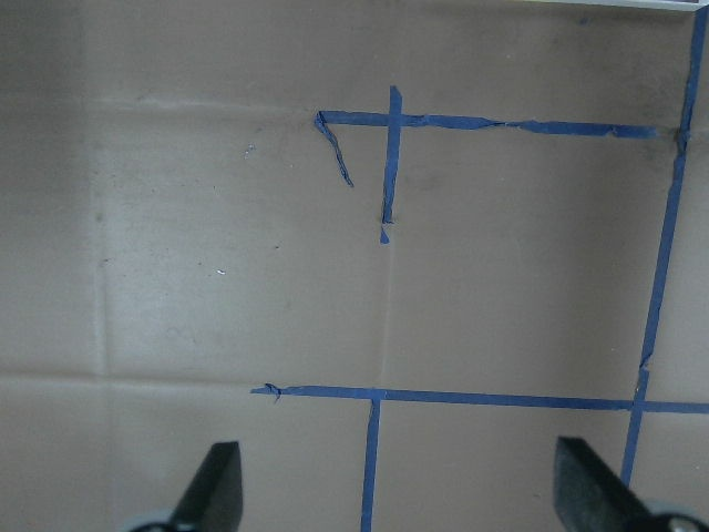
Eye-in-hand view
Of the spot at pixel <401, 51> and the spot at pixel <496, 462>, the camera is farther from the spot at pixel <496, 462>.
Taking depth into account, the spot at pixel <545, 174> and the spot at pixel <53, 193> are 413 mm apart.
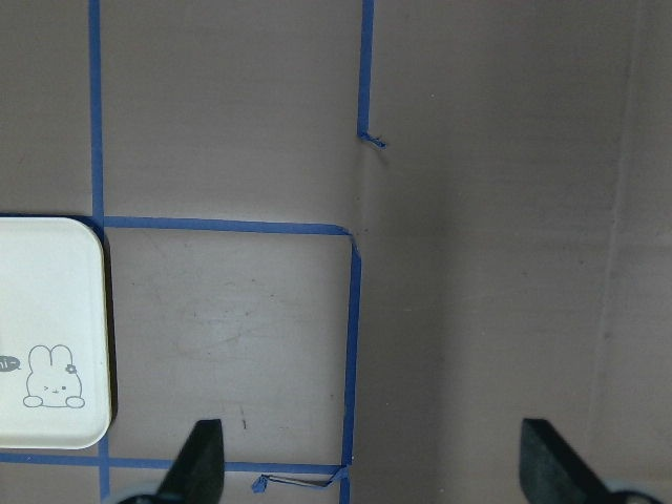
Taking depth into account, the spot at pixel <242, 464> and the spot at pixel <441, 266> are 278 mm apart.
